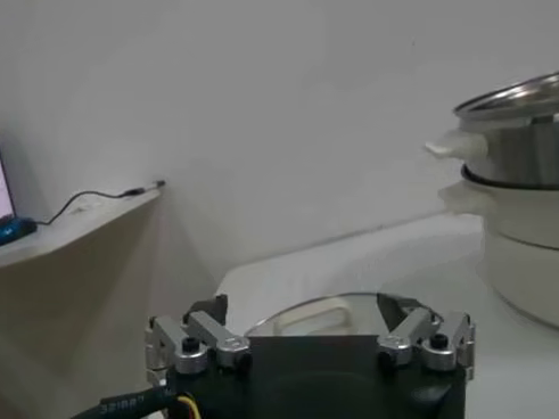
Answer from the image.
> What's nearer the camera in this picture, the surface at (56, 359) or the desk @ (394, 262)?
the desk @ (394, 262)
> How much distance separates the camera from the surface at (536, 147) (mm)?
296 millimeters
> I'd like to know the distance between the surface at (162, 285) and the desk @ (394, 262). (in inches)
20.6 inches
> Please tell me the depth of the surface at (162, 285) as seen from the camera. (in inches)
33.5 inches
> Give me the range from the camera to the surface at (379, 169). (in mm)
734 millimeters
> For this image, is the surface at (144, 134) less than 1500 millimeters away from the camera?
yes
